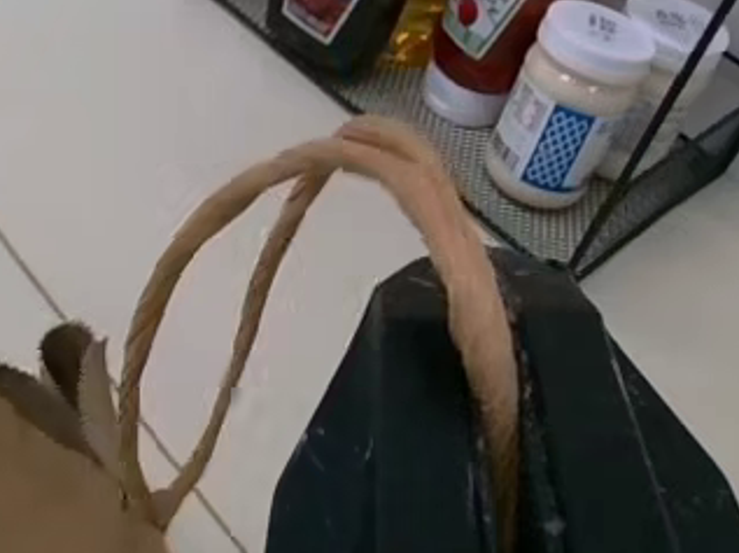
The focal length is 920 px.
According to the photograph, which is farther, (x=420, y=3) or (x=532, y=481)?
(x=420, y=3)

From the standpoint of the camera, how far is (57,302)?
0.36m

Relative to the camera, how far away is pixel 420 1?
0.52 metres

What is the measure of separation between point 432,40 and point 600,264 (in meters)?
0.17

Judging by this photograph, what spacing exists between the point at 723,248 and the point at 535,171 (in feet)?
0.42

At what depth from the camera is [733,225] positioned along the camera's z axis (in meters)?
0.53

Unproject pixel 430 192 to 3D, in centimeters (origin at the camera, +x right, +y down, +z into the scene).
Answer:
(0.5, -0.7, 8.1)

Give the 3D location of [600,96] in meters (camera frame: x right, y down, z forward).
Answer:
(0.110, -0.086, 0.434)

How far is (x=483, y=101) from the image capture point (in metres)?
0.50

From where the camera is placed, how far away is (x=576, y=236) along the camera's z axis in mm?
479

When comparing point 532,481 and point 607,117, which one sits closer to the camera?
point 532,481

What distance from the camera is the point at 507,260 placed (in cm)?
8.0

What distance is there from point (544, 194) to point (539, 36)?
0.08 meters

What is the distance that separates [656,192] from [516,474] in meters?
0.47

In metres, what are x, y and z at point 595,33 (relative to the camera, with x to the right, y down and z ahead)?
(0.108, -0.115, 0.431)

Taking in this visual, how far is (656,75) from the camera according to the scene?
1.465 ft

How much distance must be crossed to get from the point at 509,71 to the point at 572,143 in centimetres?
6.4

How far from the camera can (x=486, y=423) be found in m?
0.07

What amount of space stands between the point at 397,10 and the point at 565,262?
0.535 ft

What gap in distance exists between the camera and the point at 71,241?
0.39m
